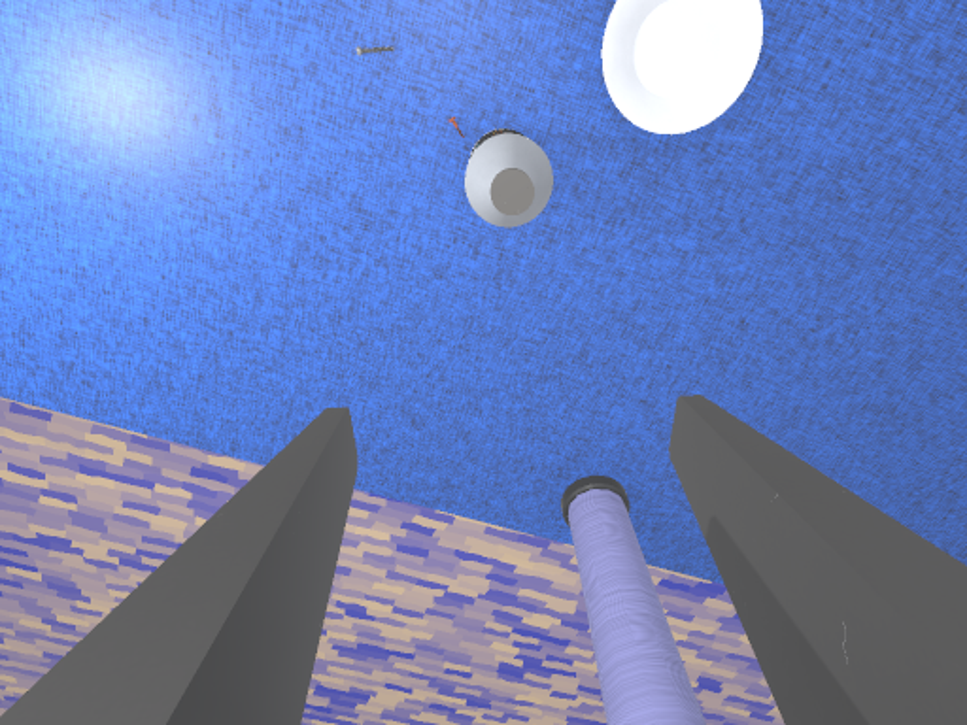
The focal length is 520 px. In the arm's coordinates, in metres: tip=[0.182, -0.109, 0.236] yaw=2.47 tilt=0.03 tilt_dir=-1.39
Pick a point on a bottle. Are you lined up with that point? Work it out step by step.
Bottle: at (510, 182)
Where the gripper would land: (492, 205)
Gap right in the image: about 0.012 m
Gap up in the image: about 0.020 m
Image right, in the arm's axes = (cos(yaw), sin(yaw)) = (cos(2.47), sin(2.47)) = (-0.783, 0.622)
Image up, in the arm's axes = (-sin(yaw), cos(yaw)) = (-0.622, -0.783)
Move = gap right * image right + gap up * image up = 0.012 * (-0.783, 0.622) + 0.020 * (-0.622, -0.783) = (-0.022, -0.008) m
Target = tip + move = (0.182, -0.109) + (-0.022, -0.008) = (0.160, -0.117) m
Length of the move = sqrt((-0.022)^2 + (-0.008)^2) = 0.023 m
Lined up (within 0.02 m)? 0.023 >= 0.02, so no
